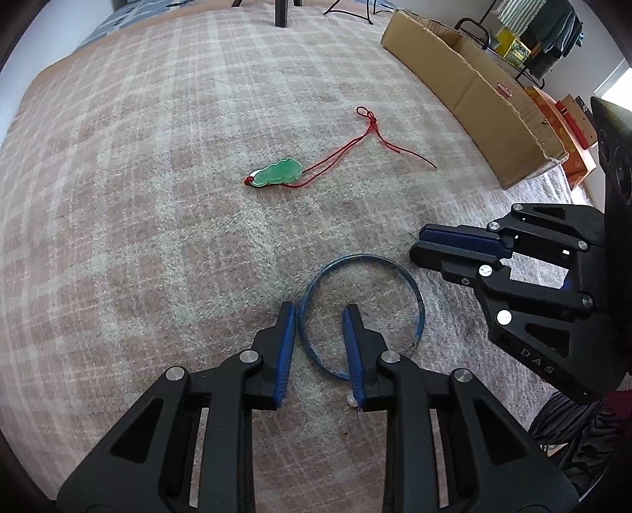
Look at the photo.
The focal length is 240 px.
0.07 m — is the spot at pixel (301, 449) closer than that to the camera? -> no
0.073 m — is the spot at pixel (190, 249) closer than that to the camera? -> no
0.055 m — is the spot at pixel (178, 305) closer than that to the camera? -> no
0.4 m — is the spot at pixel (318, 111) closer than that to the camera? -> yes
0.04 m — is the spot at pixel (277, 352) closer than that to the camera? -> no
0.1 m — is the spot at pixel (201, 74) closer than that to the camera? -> no
